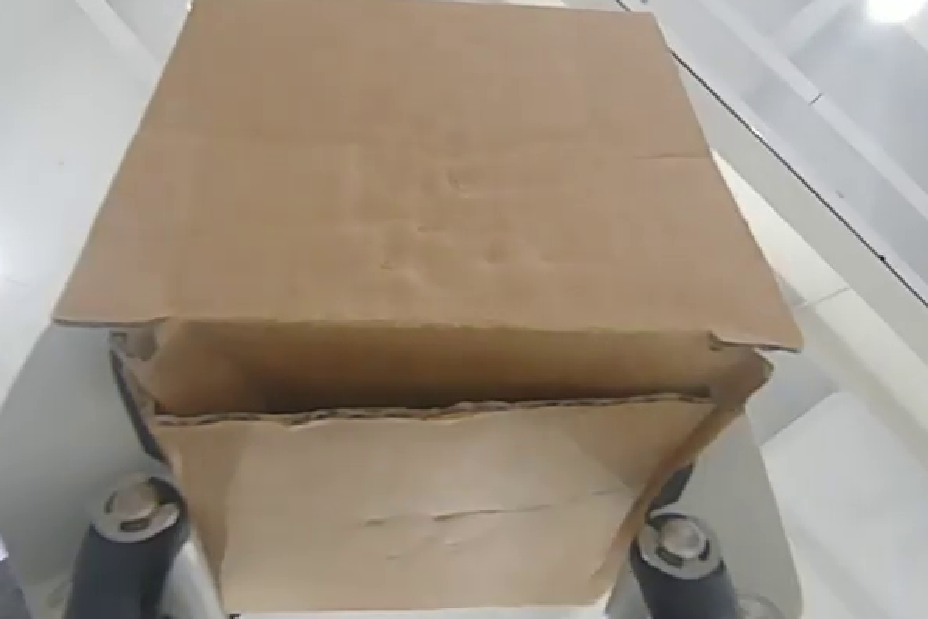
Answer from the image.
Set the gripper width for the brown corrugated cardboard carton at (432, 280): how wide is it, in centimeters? 8.3 cm
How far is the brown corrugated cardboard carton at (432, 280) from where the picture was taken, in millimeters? 84 mm
